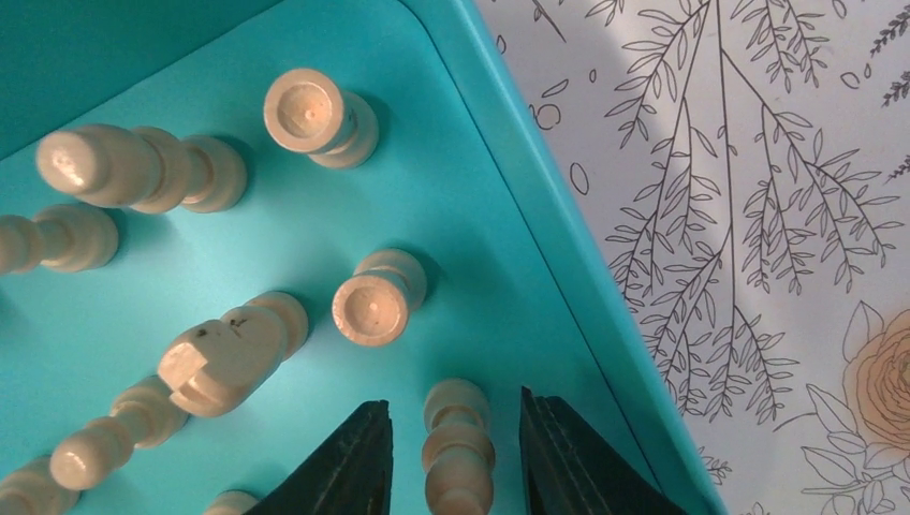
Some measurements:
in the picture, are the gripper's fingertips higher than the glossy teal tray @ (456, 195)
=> no
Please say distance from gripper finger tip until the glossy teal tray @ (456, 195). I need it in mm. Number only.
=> 51
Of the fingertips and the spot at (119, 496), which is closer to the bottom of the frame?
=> the spot at (119, 496)
